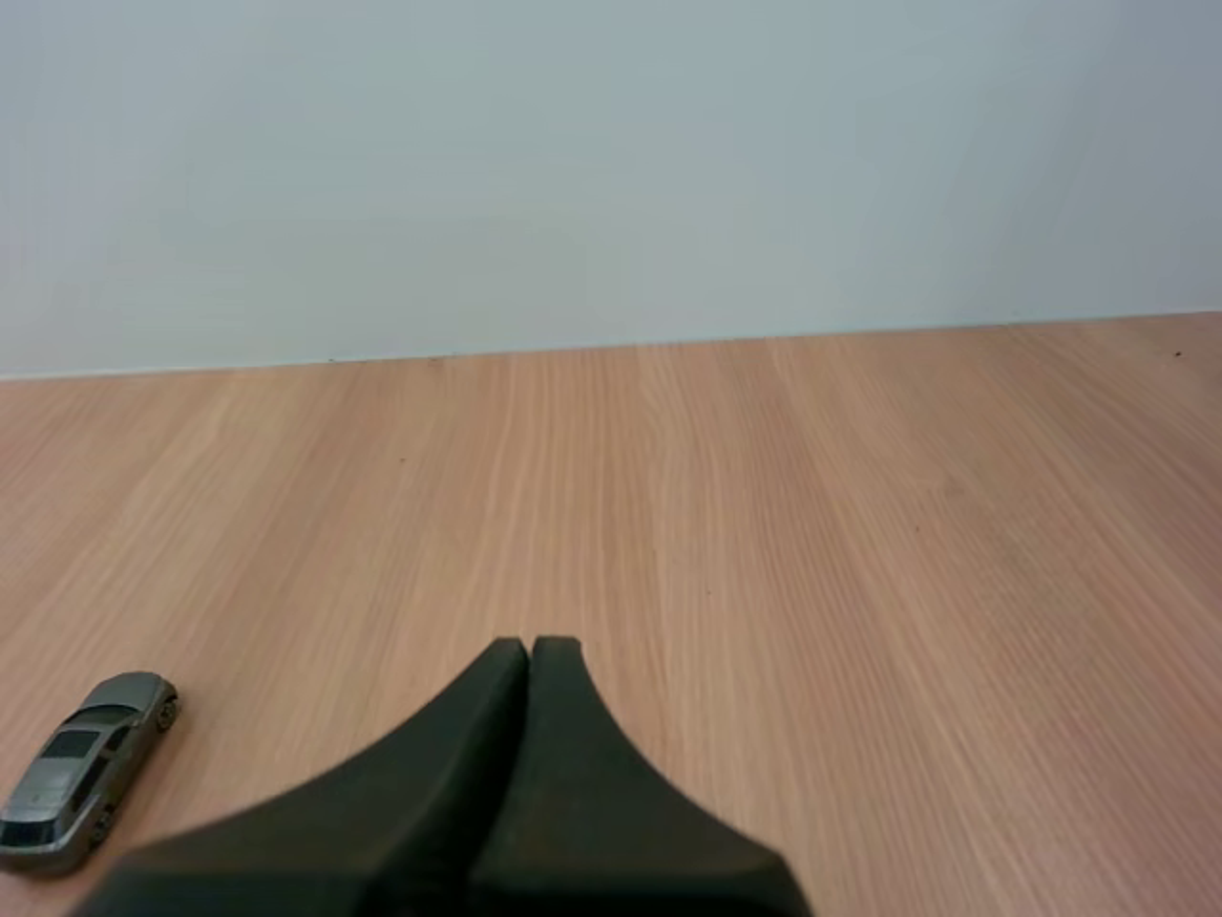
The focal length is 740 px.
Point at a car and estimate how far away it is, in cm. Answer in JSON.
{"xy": [58, 816], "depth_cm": 21.4}
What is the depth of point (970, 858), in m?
0.212
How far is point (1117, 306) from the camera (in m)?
0.489
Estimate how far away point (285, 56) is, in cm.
38.3
